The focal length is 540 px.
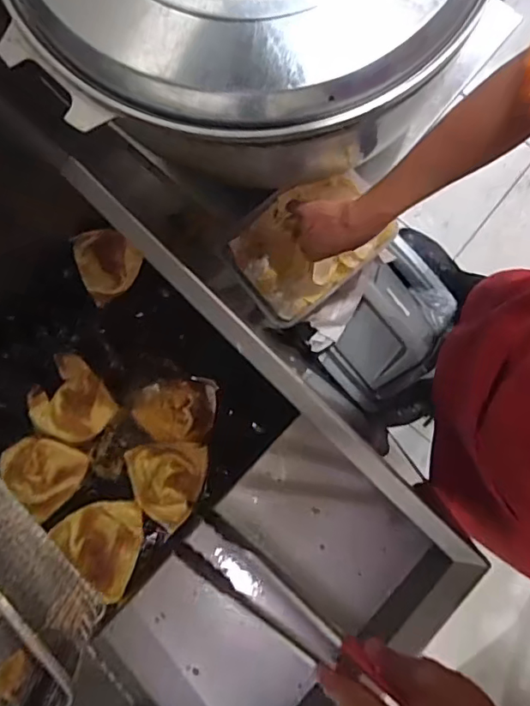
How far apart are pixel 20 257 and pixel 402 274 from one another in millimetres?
638

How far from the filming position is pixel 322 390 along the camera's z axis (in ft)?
3.312

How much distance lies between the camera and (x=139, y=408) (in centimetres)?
73.3

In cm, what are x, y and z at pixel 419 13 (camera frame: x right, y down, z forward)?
(13.3, -29.1, 40.9)

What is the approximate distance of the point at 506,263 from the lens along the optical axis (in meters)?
1.389

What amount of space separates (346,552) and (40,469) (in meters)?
0.389

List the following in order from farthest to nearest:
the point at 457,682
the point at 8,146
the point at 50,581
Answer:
the point at 8,146, the point at 50,581, the point at 457,682

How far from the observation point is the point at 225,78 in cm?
42.7

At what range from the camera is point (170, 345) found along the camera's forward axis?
2.433 feet

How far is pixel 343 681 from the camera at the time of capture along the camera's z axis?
442 mm

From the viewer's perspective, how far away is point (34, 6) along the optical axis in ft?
1.443

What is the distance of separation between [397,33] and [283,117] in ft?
0.401

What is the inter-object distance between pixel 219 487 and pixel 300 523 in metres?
0.121

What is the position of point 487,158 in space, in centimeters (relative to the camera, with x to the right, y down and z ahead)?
(20.4, -17.8, 45.6)

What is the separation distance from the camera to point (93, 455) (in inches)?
29.50

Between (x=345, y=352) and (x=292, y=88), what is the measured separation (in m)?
0.619

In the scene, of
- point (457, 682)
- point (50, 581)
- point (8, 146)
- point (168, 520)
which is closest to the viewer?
point (457, 682)

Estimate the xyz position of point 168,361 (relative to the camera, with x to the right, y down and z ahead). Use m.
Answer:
(-0.124, 0.004, 0.743)

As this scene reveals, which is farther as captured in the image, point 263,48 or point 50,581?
point 50,581

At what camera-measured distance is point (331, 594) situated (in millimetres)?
651

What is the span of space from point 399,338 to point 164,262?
48.0cm

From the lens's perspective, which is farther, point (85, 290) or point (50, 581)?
point (85, 290)
